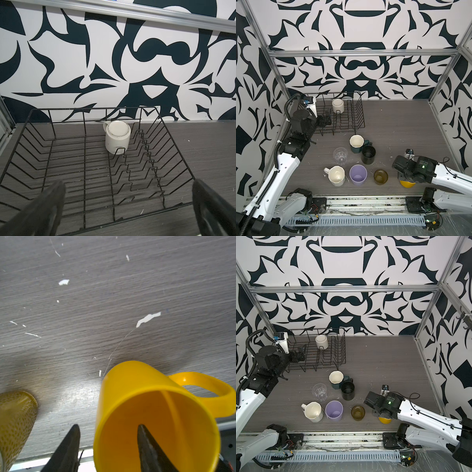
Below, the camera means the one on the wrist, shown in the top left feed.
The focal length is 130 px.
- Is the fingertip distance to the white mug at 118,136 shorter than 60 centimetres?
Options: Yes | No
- Yes
